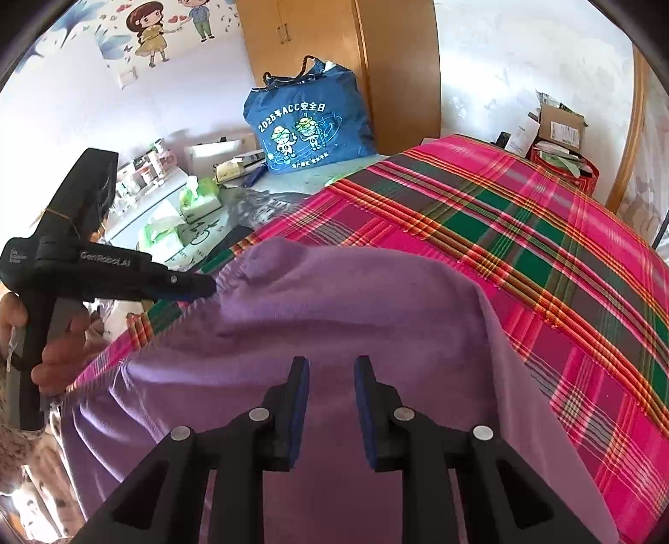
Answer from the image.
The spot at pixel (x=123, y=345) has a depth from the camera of 193 millimeters.
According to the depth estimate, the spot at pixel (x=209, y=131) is 1163 millimeters from the camera.
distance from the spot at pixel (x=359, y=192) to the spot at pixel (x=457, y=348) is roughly 202 millimeters
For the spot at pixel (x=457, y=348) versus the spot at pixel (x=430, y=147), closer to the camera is the spot at pixel (x=457, y=348).
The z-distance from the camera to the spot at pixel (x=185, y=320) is 183 millimeters.
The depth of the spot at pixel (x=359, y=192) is 283 millimeters.
